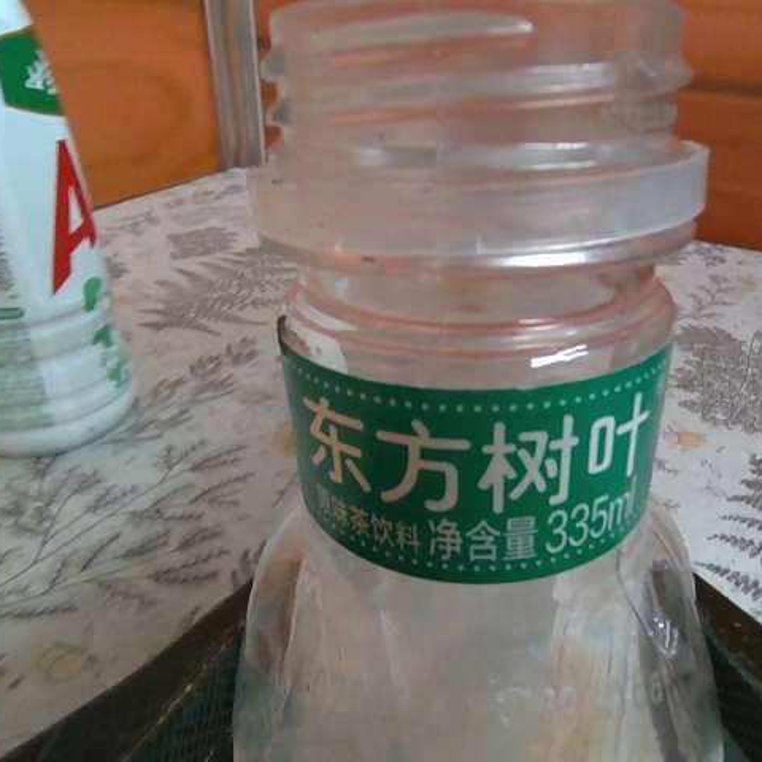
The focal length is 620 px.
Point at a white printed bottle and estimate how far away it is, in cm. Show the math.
Position in the image: (43, 380)
Endpoints: (44, 56), (44, 453)
Size in the image = 453 - 56 = 397 px
Actual size ≈ 14.2 cm
Distance from the camera = focal length × actual size / size in the image = 620 × 14.2 / 397 = 22.2 cm
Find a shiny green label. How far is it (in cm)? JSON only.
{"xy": [502, 484], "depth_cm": 6.6}
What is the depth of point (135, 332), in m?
0.34
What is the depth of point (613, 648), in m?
0.07
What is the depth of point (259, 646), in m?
0.08
